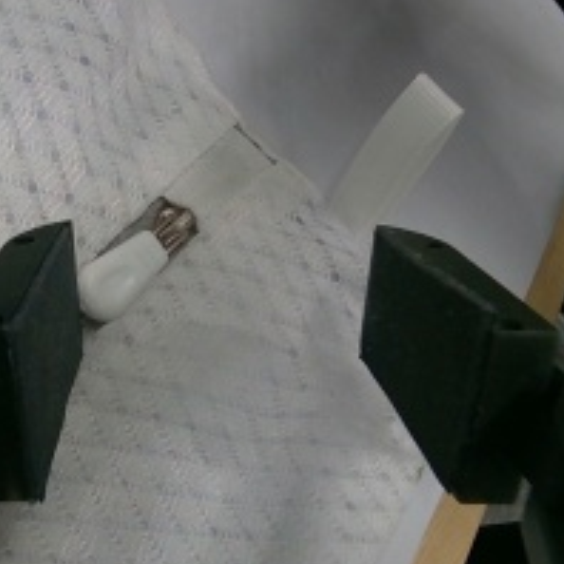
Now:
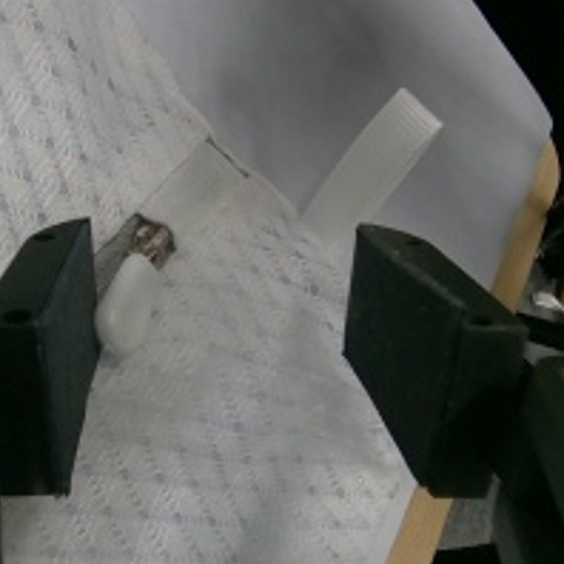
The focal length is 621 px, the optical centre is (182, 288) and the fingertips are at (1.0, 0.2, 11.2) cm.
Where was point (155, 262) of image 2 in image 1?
[174, 245]
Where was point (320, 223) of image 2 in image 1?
[346, 211]
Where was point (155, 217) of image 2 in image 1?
[179, 201]
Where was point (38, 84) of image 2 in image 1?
[67, 73]
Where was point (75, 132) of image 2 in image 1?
[98, 120]
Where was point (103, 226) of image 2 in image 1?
[127, 208]
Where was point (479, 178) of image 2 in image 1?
[528, 149]
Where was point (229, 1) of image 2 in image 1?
out of view
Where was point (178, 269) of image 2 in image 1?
[198, 250]
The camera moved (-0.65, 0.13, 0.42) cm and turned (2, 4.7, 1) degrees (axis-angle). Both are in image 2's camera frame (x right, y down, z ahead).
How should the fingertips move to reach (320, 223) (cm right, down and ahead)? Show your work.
Match in image 1: (346, 211)
Lens distortion: small
Corrected for the turn = (346, 211) rotated by (-2, -4.7, -1) degrees = (291, 232)
Shift in x = 291 - 320 = -29 px
Pixels from centre = 291 - 182 = 109 px
Depth = (focal length * move right - pixels from centre * move ahead) / shift = (621 * (-0.65) - 109 * 0.42) / (-29) = (-403.65 - 45.78) / (-29) = -449.43 / (-29) = 15.5 cm
Right of the camera = (x - centre x) * depth / focal length = (320 - 182) * 15.5 / 621 = 3.4 cm
Down from the camera = (y - centre y) * depth / focal length = (223 - 288) * 15.5 / 621 = -1.6 cm
Offset = (right, down, depth) - fingertips = (3.4, -1.6, 15.5) - (1.0, 0.2, 11.2) = (2.4, -1.8, 4.3) cm
Between the fingers? no
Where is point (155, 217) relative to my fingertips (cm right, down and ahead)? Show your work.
Match in image 1: (179, 201)
Lens distortion: small
Corrected for the turn = (179, 201) rotated by (-2, -4.7, -1) degrees = (127, 223)
Shift in x = 127 - 155 = -28 px
Pixels from centre = 127 - 182 = -55 px
Depth = (focal length * move right - pixels from centre * move ahead) / shift = (621 * (-0.65) - (-55) * 0.42) / (-28) = (-403.65 - (-23.1)) / (-28) = -380.55 / (-28) = 13.6 cm
Right of the camera = (x - centre x) * depth / focal length = (155 - 182) * 13.6 / 621 = -0.6 cm
Down from the camera = (y - centre y) * depth / focal length = (217 - 288) * 13.6 / 621 = -1.6 cm
Offset = (right, down, depth) - fingertips = (-0.6, -1.6, 13.6) - (1.0, 0.2, 11.2) = (-1.6, -1.8, 2.4) cm
Between the fingers? no
